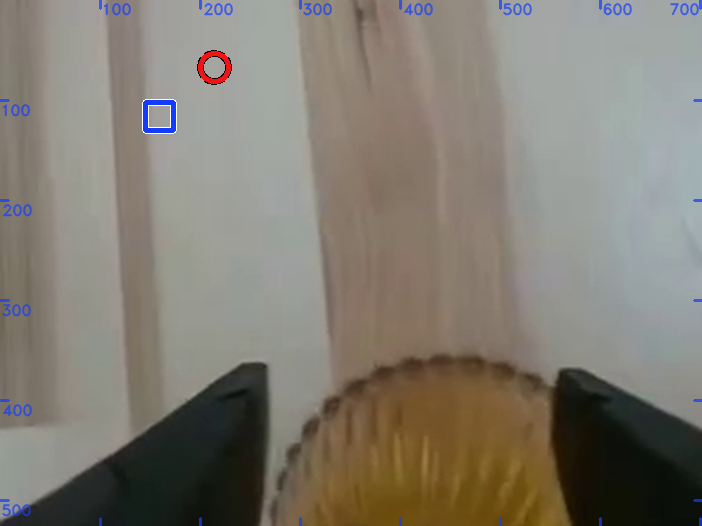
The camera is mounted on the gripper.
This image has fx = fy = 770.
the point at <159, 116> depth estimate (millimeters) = 168
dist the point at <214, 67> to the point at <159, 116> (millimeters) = 16
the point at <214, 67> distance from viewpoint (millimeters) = 167
